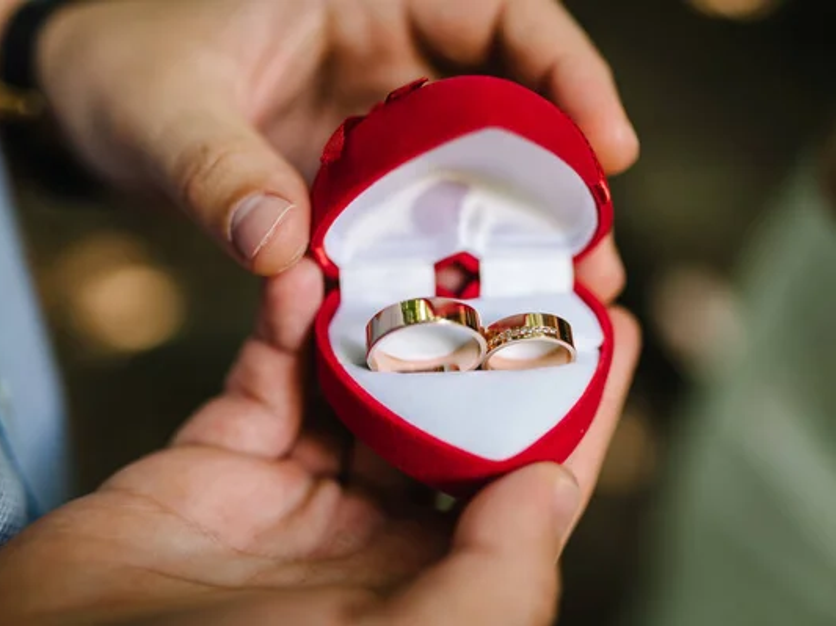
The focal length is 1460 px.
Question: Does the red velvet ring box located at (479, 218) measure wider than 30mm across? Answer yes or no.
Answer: Yes

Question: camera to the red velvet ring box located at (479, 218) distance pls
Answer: About 287mm

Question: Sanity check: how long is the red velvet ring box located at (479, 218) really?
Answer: About 75mm

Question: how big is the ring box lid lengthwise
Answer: About 53mm

